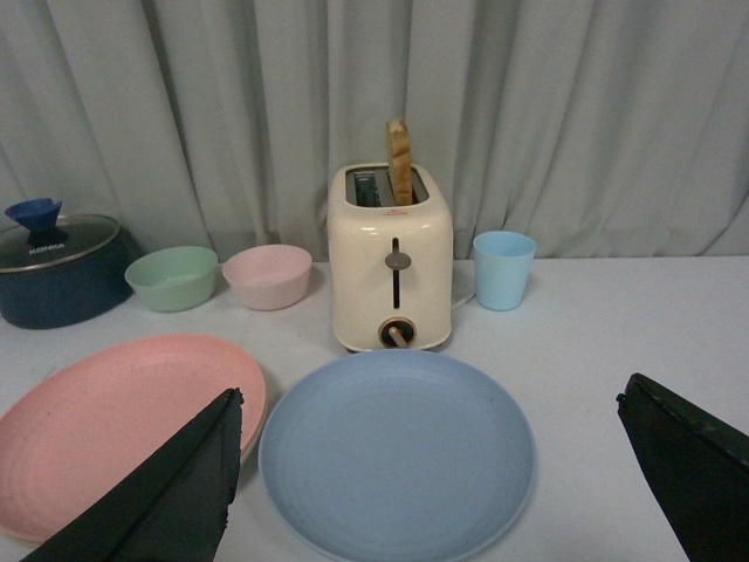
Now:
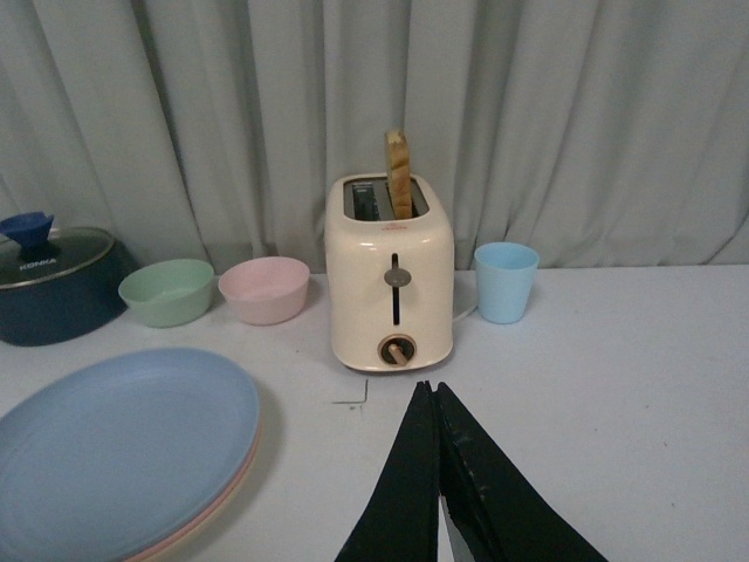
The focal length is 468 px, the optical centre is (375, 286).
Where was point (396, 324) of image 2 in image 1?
[396, 308]
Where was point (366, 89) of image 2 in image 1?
[369, 80]
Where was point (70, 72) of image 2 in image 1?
[79, 60]
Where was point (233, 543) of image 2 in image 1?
[239, 512]
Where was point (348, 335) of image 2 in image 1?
[349, 318]
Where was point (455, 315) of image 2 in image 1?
[454, 301]
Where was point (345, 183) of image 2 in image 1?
[347, 171]
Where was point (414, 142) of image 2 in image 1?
[415, 132]
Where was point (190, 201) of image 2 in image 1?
[194, 190]
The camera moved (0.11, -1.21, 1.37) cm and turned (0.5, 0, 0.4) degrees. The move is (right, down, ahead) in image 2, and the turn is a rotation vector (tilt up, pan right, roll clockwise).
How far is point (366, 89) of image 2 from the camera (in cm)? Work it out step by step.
Same point in image 1: (369, 80)
Lens distortion: small
Without the rotation = (369, 80) rotated by (-0.5, 0, -0.4) degrees = (368, 85)
Disparity in y = 85 - 89 = -4 px, too small to triangulate
Depth by eye ≈ 54.5 cm
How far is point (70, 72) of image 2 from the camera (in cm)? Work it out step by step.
Same point in image 1: (79, 60)
Lens distortion: small
Without the rotation = (79, 60) rotated by (-0.5, 0, -0.4) degrees = (79, 67)
Disparity in x = 79 - 70 = 9 px, too small to triangulate
Depth by eye ≈ 52.0 cm
